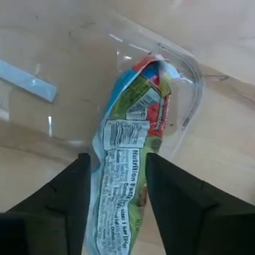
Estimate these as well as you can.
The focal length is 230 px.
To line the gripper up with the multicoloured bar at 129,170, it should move 0cm to the right and 1cm down.
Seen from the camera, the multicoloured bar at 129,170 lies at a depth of 13cm.
